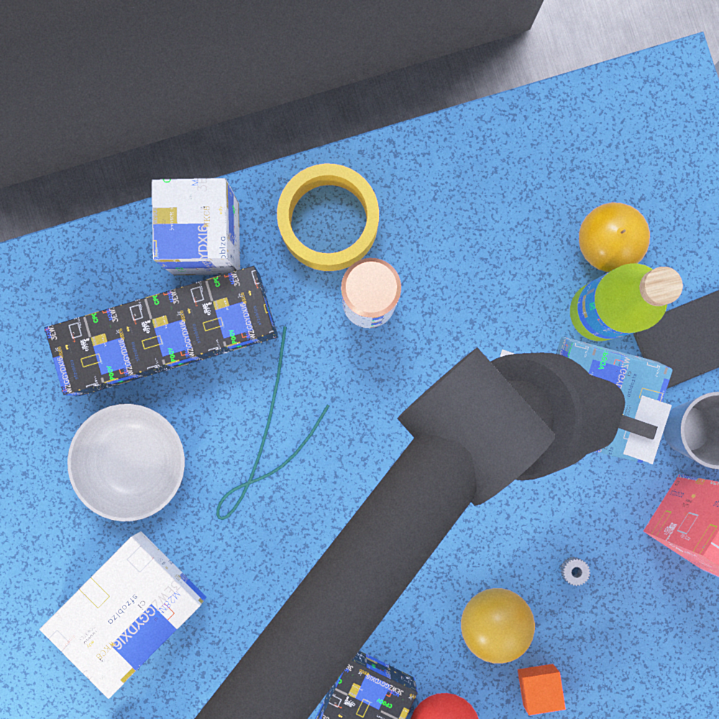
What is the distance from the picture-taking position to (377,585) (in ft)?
1.719

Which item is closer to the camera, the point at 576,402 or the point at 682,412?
the point at 576,402

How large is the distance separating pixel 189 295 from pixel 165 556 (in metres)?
0.261

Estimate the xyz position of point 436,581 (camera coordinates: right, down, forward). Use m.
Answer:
(0.076, 0.220, 1.107)

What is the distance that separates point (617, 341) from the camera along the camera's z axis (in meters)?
1.119

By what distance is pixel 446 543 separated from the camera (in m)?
1.109

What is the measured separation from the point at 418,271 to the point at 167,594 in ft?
1.304

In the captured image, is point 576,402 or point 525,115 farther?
point 525,115

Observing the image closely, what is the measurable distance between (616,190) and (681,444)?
27.0 cm

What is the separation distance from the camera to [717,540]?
3.019 feet

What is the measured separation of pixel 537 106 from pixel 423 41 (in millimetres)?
649

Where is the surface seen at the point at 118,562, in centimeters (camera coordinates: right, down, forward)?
(-22.7, 19.2, 105.5)

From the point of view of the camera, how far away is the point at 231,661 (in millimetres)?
1102

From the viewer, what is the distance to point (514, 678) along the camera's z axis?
110.3 cm

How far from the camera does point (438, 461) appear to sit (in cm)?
53.9

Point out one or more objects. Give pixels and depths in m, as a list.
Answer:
- ball [497,625]: 1.036 m
- bowl [126,462]: 1.106 m

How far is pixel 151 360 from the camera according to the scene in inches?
41.19

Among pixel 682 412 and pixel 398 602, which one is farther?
pixel 398 602
